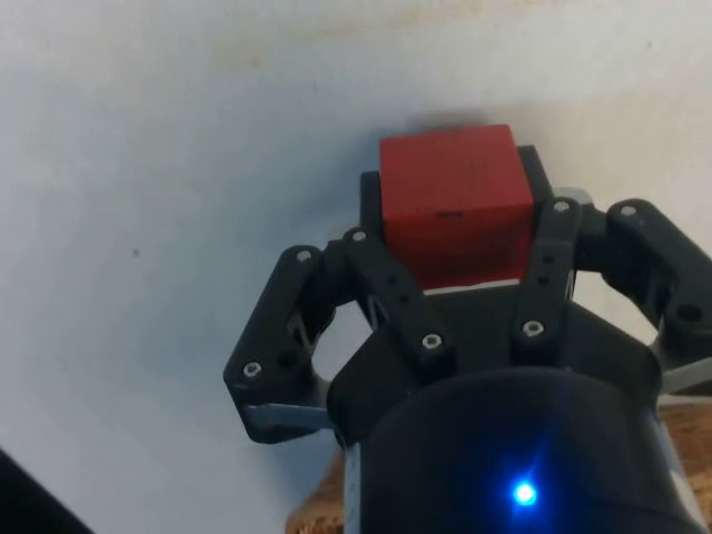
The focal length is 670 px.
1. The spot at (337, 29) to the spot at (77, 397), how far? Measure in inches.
They're about 11.0 in apart.
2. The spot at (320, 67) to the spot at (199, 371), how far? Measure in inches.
They're about 7.9 in apart.
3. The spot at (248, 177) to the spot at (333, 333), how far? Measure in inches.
They're about 4.2 in apart.
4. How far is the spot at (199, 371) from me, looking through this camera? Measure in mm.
I'd estimate 386 mm.
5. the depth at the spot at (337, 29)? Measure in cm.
Its depth is about 24.5 cm.
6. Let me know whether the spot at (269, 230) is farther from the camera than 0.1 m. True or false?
True
